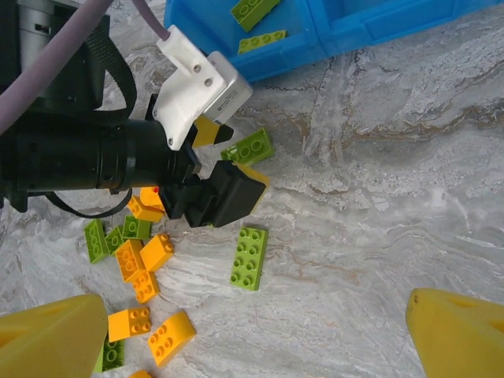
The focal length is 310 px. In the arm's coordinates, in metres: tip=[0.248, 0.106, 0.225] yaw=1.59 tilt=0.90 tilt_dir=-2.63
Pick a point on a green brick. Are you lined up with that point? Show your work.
Green brick: at (253, 240)
Spot straight below the gripper: (382, 292)
Offset right in the picture ≈ -0.121 m
Offset up in the picture ≈ 0.055 m
Picture right, in the arm's axes = (cos(yaw), sin(yaw)) = (cos(1.59), sin(1.59)) = (-0.019, 1.000)
Picture up, in the arm's axes = (-sin(yaw), cos(yaw)) = (-1.000, -0.019)
Move = offset right × picture right + offset up × picture up = -0.121 × (-0.019, 1.000) + 0.055 × (-1.000, -0.019) = (-0.053, -0.122) m
New position = tip + move = (0.248, 0.106) + (-0.053, -0.122) = (0.195, -0.016) m
Distance to move = √((-0.053)² + (-0.122)²) = 0.133 m
Lined up (within 0.02 m)? 0.133 ≥ 0.02, so no
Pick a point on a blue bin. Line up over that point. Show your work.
Blue bin: at (324, 27)
Spot straight below the gripper: (382, 292)
Offset right in the picture ≈ -0.005 m
Offset up in the picture ≈ 0.234 m
Picture right, in the arm's axes = (cos(yaw), sin(yaw)) = (cos(1.59), sin(1.59)) = (-0.019, 1.000)
Picture up, in the arm's axes = (-sin(yaw), cos(yaw)) = (-1.000, -0.019)
Move = offset right × picture right + offset up × picture up = -0.005 × (-0.019, 1.000) + 0.234 × (-1.000, -0.019) = (-0.234, -0.009) m
New position = tip + move = (0.248, 0.106) + (-0.234, -0.009) = (0.014, 0.097) m
Distance to move = √((-0.234)² + (-0.009)²) = 0.234 m
Already lined up (within 0.02 m)? 0.234 ≥ 0.02, so no
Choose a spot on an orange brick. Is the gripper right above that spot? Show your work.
Orange brick: at (158, 251)
Spot straight below the gripper: (382, 292)
Offset right in the picture ≈ -0.256 m
Offset up in the picture ≈ 0.054 m
Picture right, in the arm's axes = (cos(yaw), sin(yaw)) = (cos(1.59), sin(1.59)) = (-0.019, 1.000)
Picture up, in the arm's axes = (-sin(yaw), cos(yaw)) = (-1.000, -0.019)
Move = offset right × picture right + offset up × picture up = -0.256 × (-0.019, 1.000) + 0.054 × (-1.000, -0.019) = (-0.049, -0.257) m
New position = tip + move = (0.248, 0.106) + (-0.049, -0.257) = (0.199, -0.151) m
Distance to move = √((-0.049)² + (-0.257)²) = 0.262 m
Lined up (within 0.02 m)? 0.262 ≥ 0.02, so no
